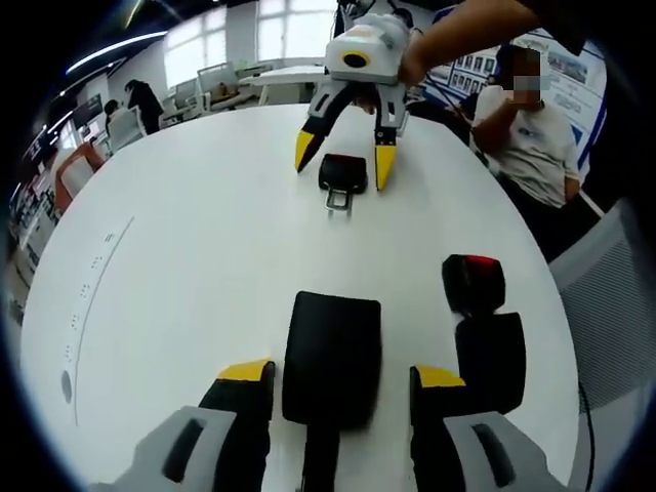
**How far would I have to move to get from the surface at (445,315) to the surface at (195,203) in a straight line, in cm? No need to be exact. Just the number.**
28

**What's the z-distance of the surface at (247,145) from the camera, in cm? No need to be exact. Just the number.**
29

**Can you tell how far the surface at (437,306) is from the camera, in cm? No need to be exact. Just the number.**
16

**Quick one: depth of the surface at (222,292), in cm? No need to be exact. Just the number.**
15

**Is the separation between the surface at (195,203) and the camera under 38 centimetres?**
yes

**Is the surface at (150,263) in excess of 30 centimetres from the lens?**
no

